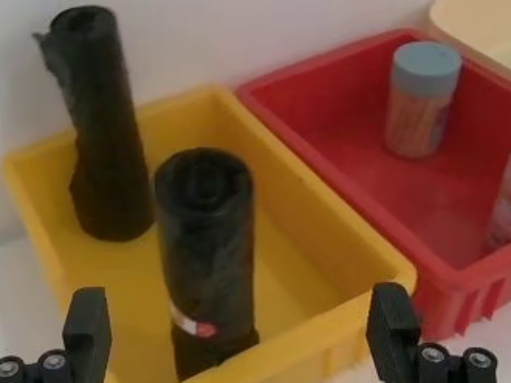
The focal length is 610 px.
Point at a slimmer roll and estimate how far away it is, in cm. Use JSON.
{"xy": [102, 132], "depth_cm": 40.9}
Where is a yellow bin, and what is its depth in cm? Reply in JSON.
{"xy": [307, 250], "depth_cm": 43.0}
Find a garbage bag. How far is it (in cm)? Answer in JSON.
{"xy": [208, 265], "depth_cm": 25.3}
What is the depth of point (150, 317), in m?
0.41
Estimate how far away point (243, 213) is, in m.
0.25
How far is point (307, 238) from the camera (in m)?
0.42
